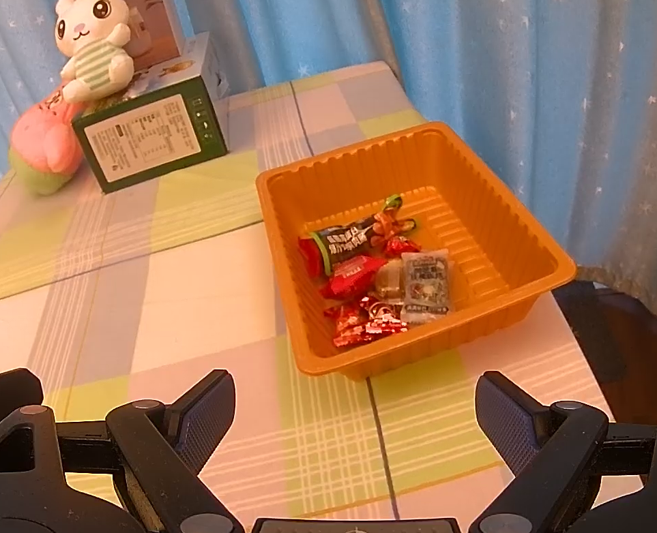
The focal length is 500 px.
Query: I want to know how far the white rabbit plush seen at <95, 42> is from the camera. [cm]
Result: Roughly 62.0 centimetres.
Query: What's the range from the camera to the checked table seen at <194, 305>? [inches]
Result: Roughly 20.2 inches.
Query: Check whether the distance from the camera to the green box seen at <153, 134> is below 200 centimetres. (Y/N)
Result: Y.
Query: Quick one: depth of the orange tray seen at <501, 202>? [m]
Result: Roughly 0.433 metres.
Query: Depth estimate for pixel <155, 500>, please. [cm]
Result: Roughly 6.3 centimetres.
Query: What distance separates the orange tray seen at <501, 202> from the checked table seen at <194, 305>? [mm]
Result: Roughly 316 millimetres.
